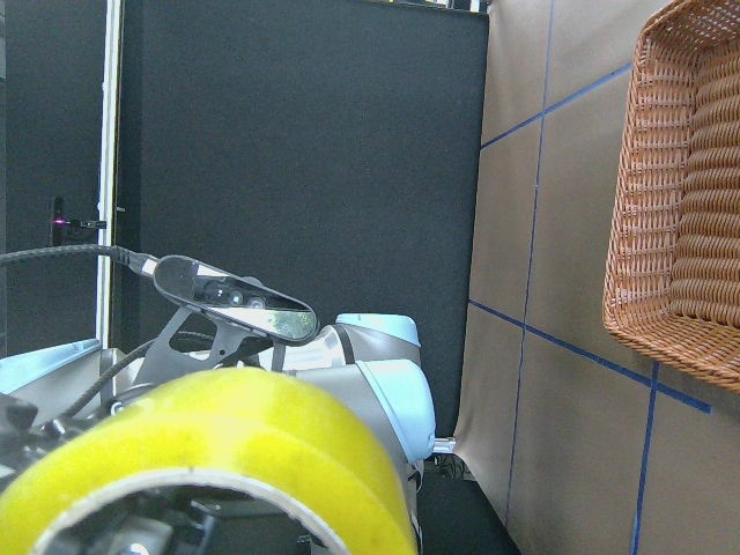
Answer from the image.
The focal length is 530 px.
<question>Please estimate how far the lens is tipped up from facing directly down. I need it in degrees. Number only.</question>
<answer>85</answer>
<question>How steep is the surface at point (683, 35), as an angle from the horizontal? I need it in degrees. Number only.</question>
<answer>68</answer>
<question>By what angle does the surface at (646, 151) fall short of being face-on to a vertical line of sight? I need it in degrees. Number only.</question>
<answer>69</answer>
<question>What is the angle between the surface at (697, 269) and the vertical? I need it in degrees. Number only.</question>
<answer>85</answer>
